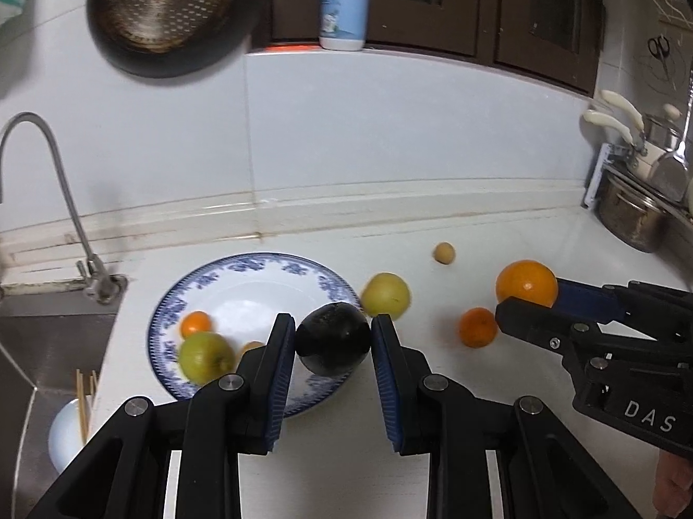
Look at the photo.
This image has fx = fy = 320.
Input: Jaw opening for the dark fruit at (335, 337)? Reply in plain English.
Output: Looks like 2.8cm.
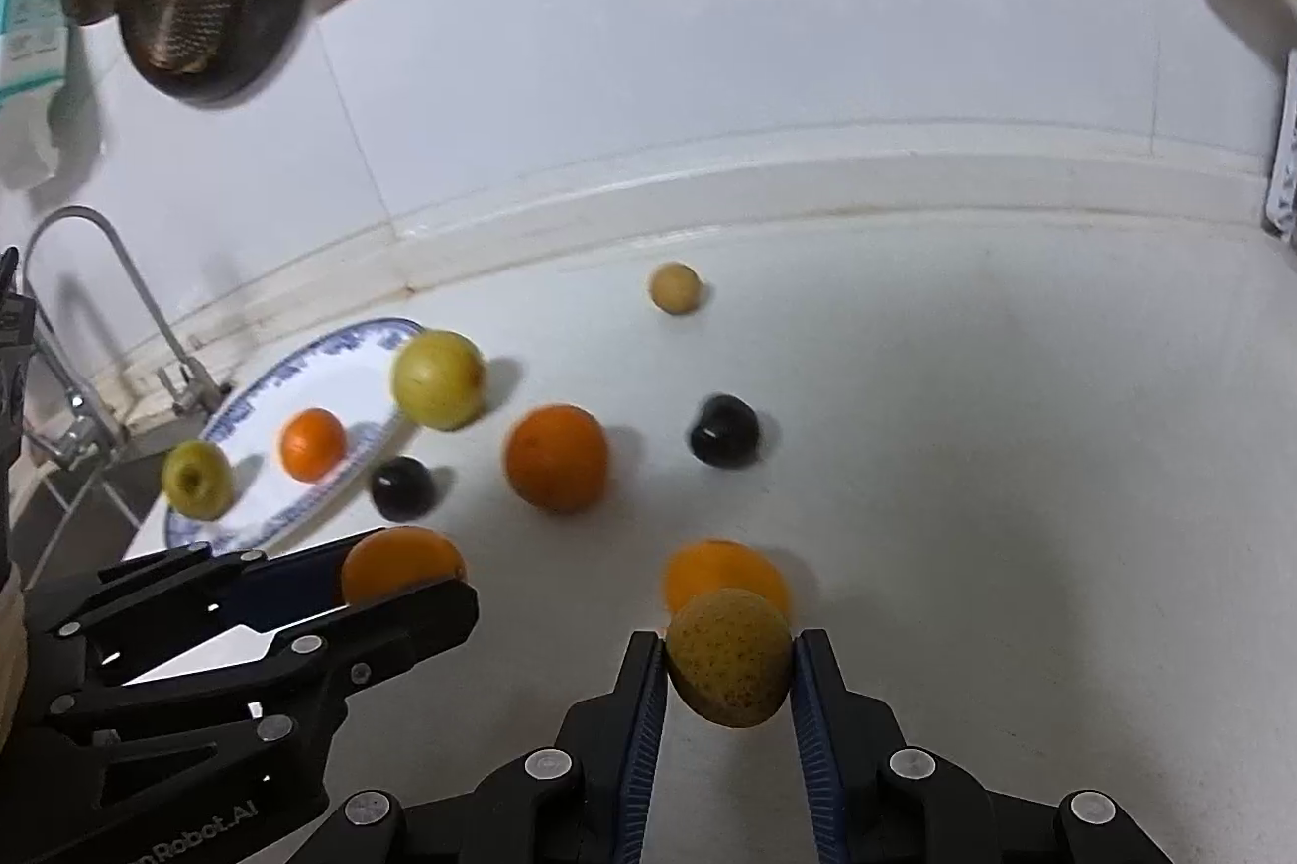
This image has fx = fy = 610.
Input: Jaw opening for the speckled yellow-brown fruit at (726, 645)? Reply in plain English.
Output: Looks like 2.3cm.
